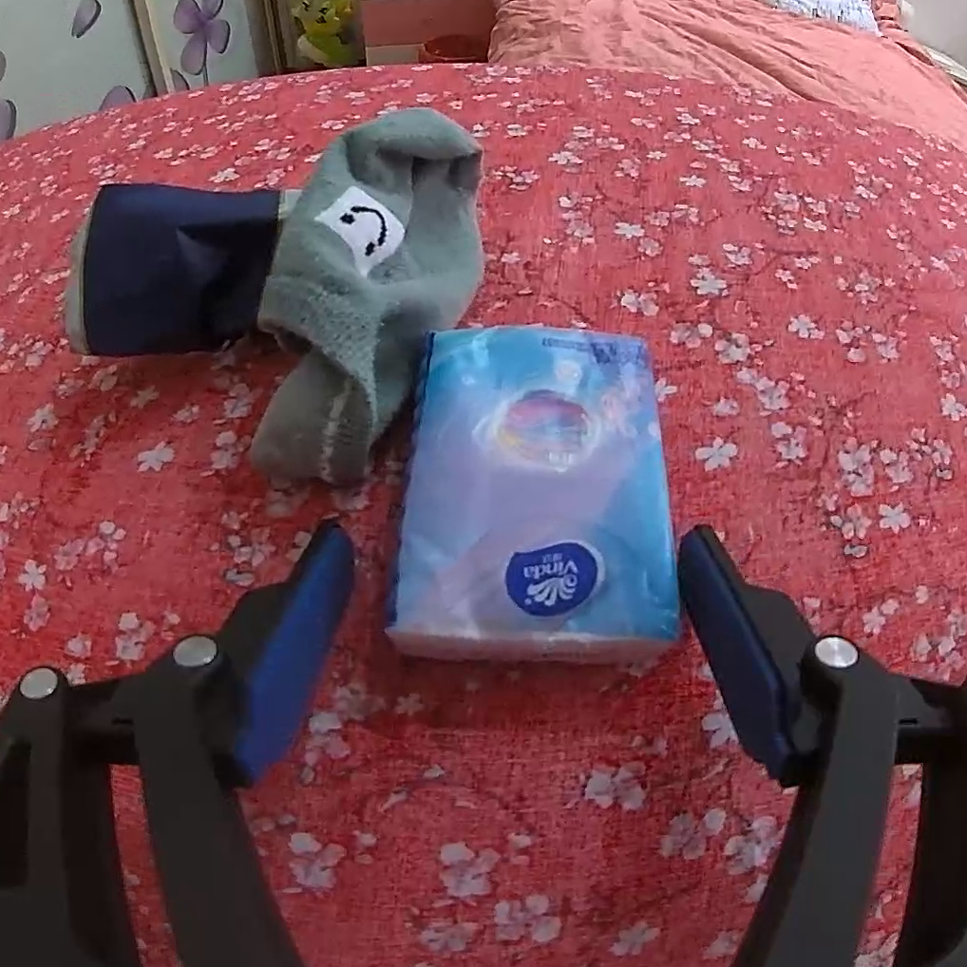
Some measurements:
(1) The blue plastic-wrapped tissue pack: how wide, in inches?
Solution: around 2.0 inches
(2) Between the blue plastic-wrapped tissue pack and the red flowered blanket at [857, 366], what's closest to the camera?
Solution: the blue plastic-wrapped tissue pack
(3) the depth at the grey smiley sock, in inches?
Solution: around 5.2 inches
